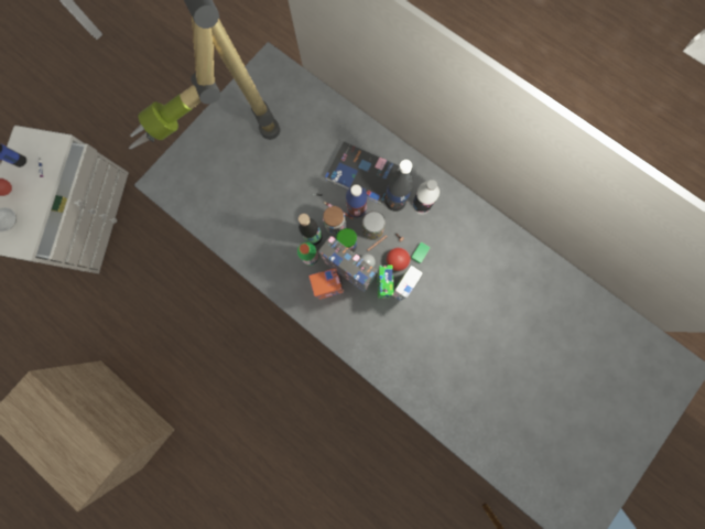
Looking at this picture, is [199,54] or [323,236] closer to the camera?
[199,54]

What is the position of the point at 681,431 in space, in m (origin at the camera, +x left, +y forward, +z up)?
(-1.630, 1.833, -0.827)

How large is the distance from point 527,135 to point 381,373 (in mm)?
873

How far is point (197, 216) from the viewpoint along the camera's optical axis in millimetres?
1316

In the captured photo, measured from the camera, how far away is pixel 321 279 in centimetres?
111.8

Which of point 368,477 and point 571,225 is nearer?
point 571,225

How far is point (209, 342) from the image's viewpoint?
6.383ft

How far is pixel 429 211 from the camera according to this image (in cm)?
130.0

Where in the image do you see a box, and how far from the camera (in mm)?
(347, 263), 1050 mm

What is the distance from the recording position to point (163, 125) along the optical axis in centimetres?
101.1

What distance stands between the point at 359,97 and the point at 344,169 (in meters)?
0.507

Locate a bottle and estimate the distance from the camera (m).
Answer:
[399,187], 1.104 m

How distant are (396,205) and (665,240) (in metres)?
0.808

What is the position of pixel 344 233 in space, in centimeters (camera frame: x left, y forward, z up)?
(2.6, 117.1, 9.9)

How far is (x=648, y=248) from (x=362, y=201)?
3.021 ft

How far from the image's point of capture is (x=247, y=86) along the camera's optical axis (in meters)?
1.071

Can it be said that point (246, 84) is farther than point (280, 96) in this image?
No

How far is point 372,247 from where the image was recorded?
128.0 cm

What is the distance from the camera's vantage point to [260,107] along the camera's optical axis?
118.3 centimetres
